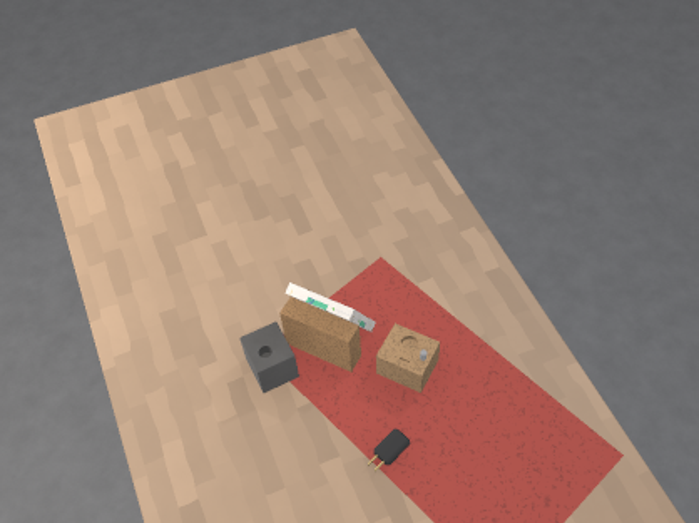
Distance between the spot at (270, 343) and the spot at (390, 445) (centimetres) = 22.6
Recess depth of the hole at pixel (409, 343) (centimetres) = 0.8
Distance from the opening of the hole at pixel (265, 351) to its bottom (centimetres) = 1.9
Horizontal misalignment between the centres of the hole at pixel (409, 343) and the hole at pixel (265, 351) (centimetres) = 20.8
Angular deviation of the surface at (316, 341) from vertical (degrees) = 0
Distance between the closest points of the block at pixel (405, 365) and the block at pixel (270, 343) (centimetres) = 11.5
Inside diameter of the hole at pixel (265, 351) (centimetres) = 2.0
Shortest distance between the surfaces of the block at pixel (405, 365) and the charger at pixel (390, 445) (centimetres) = 7.1
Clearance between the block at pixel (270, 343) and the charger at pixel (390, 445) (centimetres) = 16.4
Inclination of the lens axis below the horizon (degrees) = 54
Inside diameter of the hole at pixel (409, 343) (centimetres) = 2.5
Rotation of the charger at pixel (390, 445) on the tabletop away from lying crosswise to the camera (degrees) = 45
